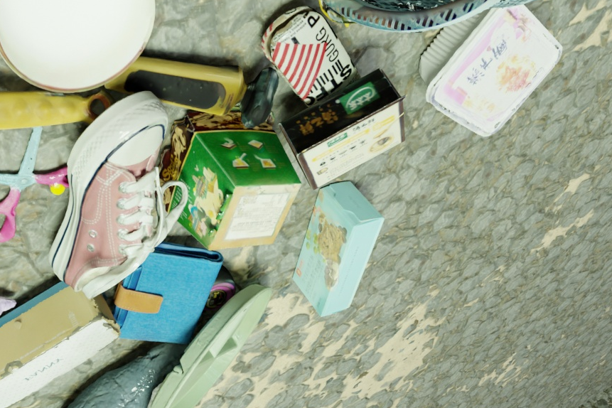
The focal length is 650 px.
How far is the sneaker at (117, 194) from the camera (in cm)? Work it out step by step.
Edge pixels: (168, 118), (53, 272)
Real span across the line of sight: about 16.9 cm
Span in the image = sqrt((168 - 53)^2 + (272 - 118)^2) = 192 px
Distance from the camera = focal length * real span / span in the image = 650 * 16.9 / 192 = 57.2 cm
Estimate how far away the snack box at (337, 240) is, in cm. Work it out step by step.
Edge pixels: (358, 189), (317, 313)
Real span across the line of sight: about 16.9 cm
Span in the image = sqrt((358 - 317)^2 + (313 - 189)^2) = 131 px
Distance from the camera = focal length * real span / span in the image = 650 * 16.9 / 131 = 83.9 cm
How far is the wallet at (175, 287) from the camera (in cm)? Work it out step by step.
Edge pixels: (120, 337), (221, 255)
Real span across the line of sight: about 14.7 cm
Span in the image = sqrt((221 - 120)^2 + (337 - 255)^2) = 130 px
Distance from the camera = focal length * real span / span in the image = 650 * 14.7 / 130 = 73.5 cm
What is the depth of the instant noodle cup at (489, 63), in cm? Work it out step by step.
Edge pixels: (527, 7), (438, 110)
Real span across the line of sight: about 15.7 cm
Span in the image = sqrt((527 - 438)^2 + (110 - 7)^2) = 136 px
Distance from the camera = focal length * real span / span in the image = 650 * 15.7 / 136 = 75.0 cm
